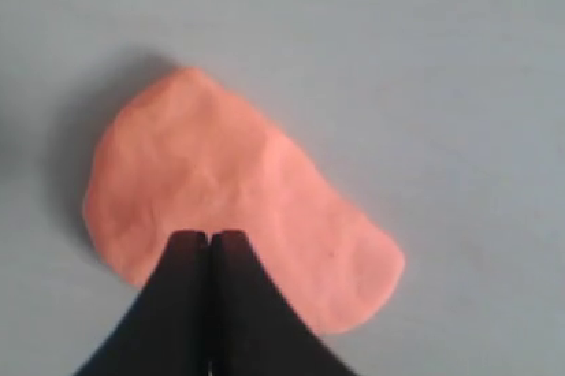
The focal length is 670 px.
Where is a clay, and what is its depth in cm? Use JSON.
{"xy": [188, 157], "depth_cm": 14.5}
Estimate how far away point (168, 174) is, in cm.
14.6
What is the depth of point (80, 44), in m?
0.16
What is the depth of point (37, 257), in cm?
16.1
